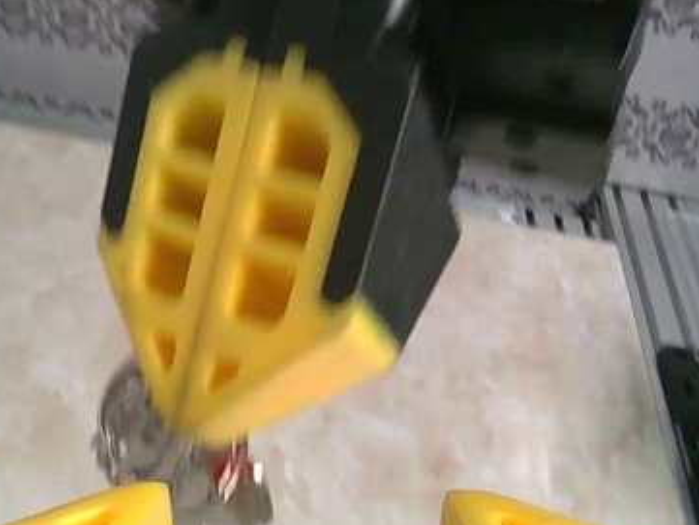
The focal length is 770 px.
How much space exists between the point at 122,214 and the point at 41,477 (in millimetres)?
405

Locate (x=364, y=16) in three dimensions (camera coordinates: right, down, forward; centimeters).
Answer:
(0.2, -3.8, 11.6)

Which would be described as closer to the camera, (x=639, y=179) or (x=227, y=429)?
(x=227, y=429)

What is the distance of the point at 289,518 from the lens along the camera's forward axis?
48.9 centimetres

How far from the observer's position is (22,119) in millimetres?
764

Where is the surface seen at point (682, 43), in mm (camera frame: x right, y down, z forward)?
(297, -196, 692)

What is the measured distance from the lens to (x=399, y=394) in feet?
1.88

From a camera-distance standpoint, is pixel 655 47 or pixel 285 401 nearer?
pixel 285 401

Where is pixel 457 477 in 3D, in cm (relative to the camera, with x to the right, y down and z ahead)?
(7.4, 14.8, 53.4)

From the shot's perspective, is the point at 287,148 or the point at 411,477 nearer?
the point at 287,148

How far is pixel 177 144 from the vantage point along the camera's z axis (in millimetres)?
131

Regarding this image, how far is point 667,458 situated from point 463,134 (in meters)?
0.50

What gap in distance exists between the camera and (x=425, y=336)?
0.62m

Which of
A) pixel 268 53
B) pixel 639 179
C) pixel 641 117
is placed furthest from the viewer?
pixel 639 179

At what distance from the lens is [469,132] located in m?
0.16

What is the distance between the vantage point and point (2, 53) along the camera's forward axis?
749mm

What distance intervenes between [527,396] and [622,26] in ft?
1.62

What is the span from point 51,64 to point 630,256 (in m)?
0.60

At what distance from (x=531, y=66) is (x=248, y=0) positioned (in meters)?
0.05

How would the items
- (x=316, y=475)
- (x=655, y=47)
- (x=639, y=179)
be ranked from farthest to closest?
(x=639, y=179) > (x=655, y=47) > (x=316, y=475)

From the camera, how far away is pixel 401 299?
0.14 meters

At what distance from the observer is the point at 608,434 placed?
0.58m

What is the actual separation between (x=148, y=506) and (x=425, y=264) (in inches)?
2.92
